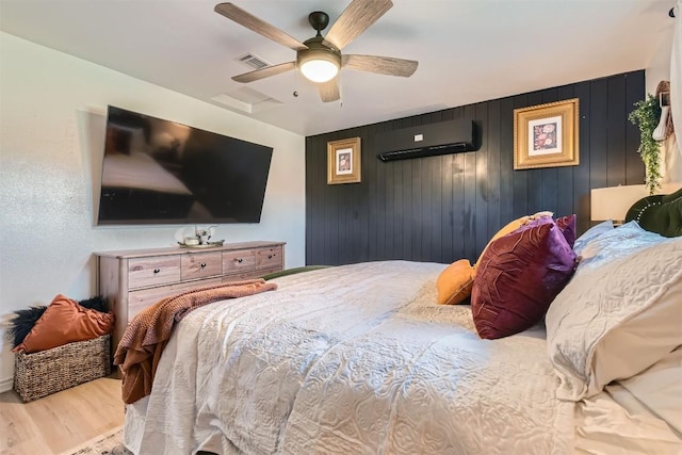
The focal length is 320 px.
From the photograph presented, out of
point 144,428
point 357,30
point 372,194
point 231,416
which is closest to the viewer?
point 231,416

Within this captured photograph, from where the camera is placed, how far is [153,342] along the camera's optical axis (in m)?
1.30

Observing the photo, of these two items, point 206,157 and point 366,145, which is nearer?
point 206,157

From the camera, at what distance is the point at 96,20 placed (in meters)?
2.11

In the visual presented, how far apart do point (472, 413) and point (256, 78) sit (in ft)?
7.78

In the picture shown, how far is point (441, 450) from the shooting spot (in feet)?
2.37

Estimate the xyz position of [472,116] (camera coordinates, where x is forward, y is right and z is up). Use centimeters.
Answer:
(356, 145, 122)

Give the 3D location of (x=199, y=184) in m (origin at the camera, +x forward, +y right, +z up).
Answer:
(3.32, -1.45, 0.44)

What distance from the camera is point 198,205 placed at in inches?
132

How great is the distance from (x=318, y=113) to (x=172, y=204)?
1.91 metres

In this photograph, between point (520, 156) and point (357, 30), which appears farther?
point (520, 156)

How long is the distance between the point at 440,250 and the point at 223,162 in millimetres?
2647

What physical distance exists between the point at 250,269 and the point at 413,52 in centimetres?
260

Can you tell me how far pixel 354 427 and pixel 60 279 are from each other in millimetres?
2817

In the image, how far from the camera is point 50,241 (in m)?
2.48

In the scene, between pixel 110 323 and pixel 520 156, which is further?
pixel 520 156

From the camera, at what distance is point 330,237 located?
15.4 ft

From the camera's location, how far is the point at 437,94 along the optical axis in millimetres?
3293

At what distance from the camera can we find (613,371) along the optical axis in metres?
0.68

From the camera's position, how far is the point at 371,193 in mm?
4312

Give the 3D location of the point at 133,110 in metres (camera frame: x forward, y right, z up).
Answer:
(2.98, -1.92, 1.08)

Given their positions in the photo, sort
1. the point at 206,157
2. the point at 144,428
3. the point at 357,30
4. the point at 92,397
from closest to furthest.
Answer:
the point at 144,428
the point at 357,30
the point at 92,397
the point at 206,157

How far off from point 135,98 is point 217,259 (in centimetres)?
167
